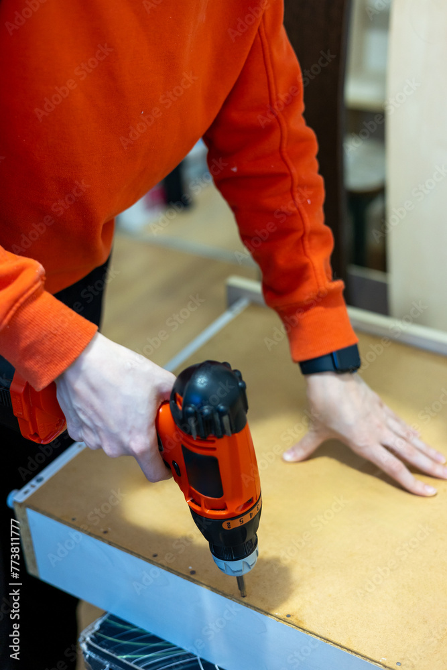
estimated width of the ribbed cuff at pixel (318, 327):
0.3 ft
